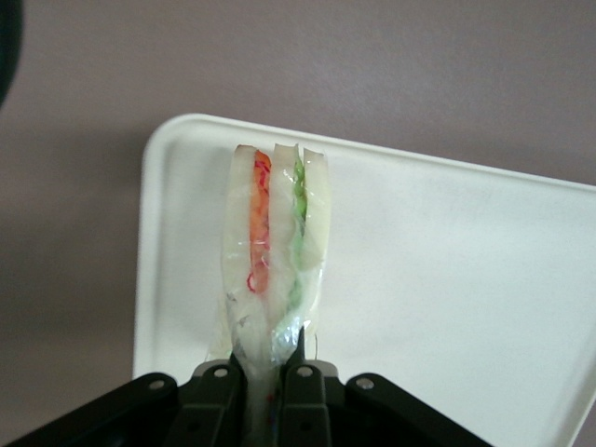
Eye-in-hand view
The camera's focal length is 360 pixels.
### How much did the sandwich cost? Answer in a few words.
Can't tell from the photo.

### Tell which is farther away: the sandwich @ (272, 242) or the surface at (556, 280).
the surface at (556, 280)

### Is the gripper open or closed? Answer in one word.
Closed

### What depth would a depth sensor at the camera report for the surface at (110, 328)?
26.3 centimeters

### What's the distance to the surface at (452, 83) from the camera position?
22.8 centimeters

### farther from camera: the surface at (426, 304) or the surface at (269, 283)?
the surface at (426, 304)

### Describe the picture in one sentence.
A black gripper holds a clear-wrapped sandwich with red and green fillings over a white tray on a grayish-brown surface.

